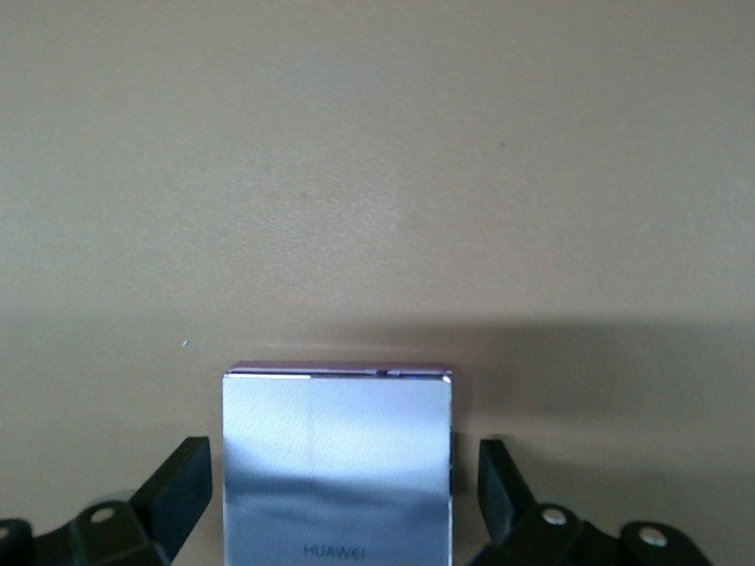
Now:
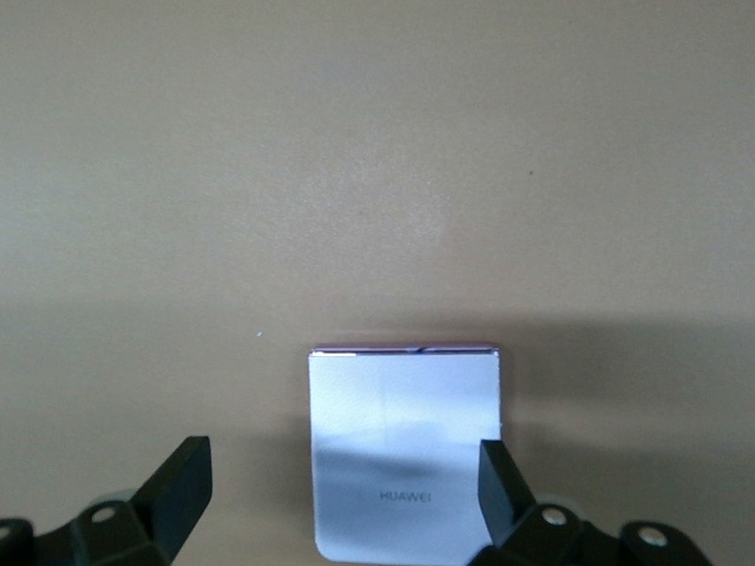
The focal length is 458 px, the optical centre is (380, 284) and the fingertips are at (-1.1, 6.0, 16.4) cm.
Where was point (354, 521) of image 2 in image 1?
out of view
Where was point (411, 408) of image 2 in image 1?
[347, 439]
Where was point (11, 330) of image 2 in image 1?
out of view
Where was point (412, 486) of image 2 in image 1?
[343, 536]
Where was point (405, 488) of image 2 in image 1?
[334, 541]
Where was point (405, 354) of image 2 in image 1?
[338, 377]
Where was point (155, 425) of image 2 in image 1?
[66, 449]
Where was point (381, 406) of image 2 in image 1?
[310, 437]
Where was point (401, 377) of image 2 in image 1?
[333, 406]
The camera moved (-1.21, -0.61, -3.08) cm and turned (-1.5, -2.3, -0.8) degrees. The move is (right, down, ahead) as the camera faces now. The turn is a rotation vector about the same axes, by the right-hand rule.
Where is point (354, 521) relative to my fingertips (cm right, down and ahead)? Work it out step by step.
In image 1: out of view, so can't triangulate
Estimated depth ≈ 17.4 cm
Right of the camera = (x − centre x) × depth / focal length = (354 − 380) × 17.4 / 458 = -1.0 cm
Down from the camera = (y − centre y) × depth / focal length = (521 − 284) × 17.4 / 458 = 9.0 cm
Offset = (right, down, depth) − fingertips = (-1.0, 9.0, 17.4) − (-1.1, 6.0, 16.4) = (0.1, 3.0, 1.0) cm
If I closed now, would that point be between the fingertips? no
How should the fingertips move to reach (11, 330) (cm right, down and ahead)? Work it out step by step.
In image 1: out of view, so can't triangulate
Estimated depth ≈ 22.4 cm
Right of the camera ≈ -18.3 cm
Down from the camera ≈ 2.3 cm
Offset = (right, down, depth) − fingertips = (-18.3, 2.3, 22.4) − (-1.1, 6.0, 16.4) = (-17.2, -3.7, 6.0) cm
If I closed now, would that point be between the fingertips? no
